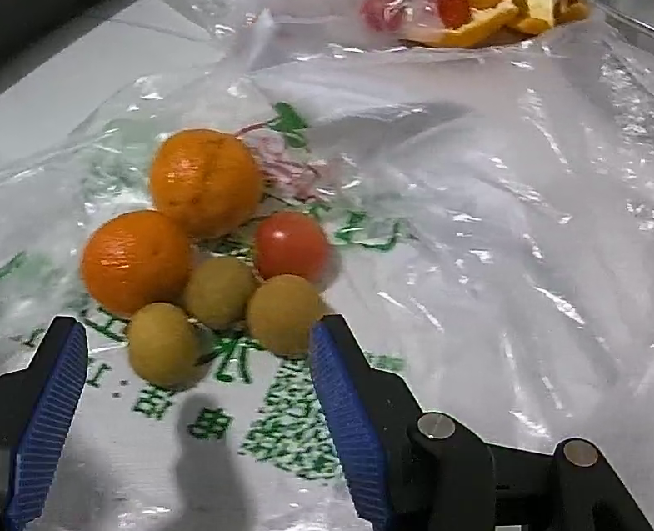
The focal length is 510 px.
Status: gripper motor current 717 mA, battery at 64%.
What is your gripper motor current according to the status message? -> The gripper motor current is 717 mA.
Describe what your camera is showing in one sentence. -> Two orange citrus fruits, three small brownish-yellow round fruits and a small red tomato-like fruit sit together on a printed plastic bag, with two blue-padded gripper fingers in the foreground.
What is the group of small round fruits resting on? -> A printed plastic bag
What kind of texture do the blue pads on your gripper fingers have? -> The blue pads have a ridged texture.
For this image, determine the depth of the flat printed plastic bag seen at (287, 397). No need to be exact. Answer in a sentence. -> That's 166mm.
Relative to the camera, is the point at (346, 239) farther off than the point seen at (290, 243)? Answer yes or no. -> Yes.
